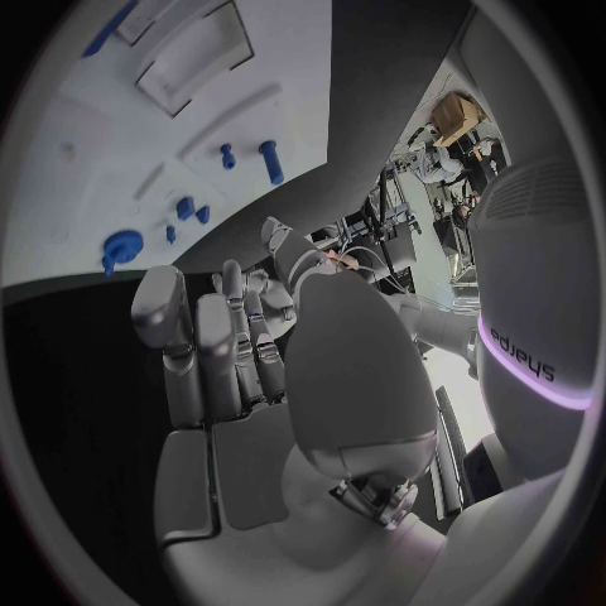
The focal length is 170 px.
how far away is pixel column 176, row 203 from the camera in this shot
Use m. Answer in a sentence. The image puts pixel column 176, row 203 at a depth of 0.168 m.
Which is farther away in this picture, pixel column 225, row 148 or pixel column 378, row 142? Answer in a sentence. Depth comparison of pixel column 225, row 148 and pixel column 378, row 142: the farther is pixel column 378, row 142.
Which is at less depth: pixel column 212, row 267 or pixel column 369, row 167? Answer in a sentence. Out of pixel column 212, row 267 and pixel column 369, row 167, closest to the camera is pixel column 369, row 167.
From where this photo was taken, how far away is pixel column 171, row 232 (m)? Tell me briefly. Pixel column 171, row 232 is at a depth of 0.189 m.
Find the distance between pixel column 366, row 129 and the camera. Use m. Answer in a sentence. Looking through the camera, pixel column 366, row 129 is about 0.203 m away.
How far apart are pixel column 176, row 203 and pixel column 366, row 129 in real space, point to point (m)? Answer in a sentence. As the crow flies, pixel column 176, row 203 to pixel column 366, row 129 is 0.290 m.
